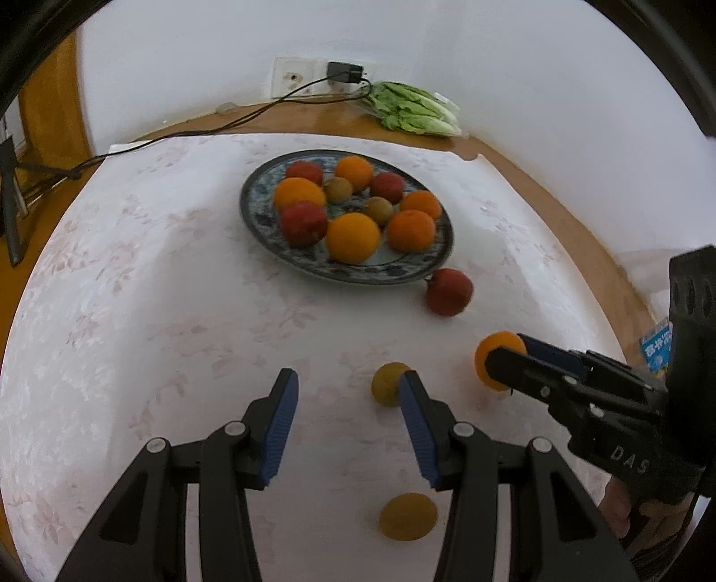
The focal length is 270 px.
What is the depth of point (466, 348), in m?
0.175
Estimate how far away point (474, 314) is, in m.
0.195
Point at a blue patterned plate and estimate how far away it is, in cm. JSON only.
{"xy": [260, 223], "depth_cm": 18.2}
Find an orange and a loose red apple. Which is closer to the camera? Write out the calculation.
Orange: pixel (491, 342), depth ≈ 13.7 cm
Loose red apple: pixel (449, 291), depth ≈ 17.0 cm
Depths: 13.7 < 17.0
Closer to the camera: orange
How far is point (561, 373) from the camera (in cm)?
9.6
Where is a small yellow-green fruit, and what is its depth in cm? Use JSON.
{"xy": [388, 383], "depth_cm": 13.2}
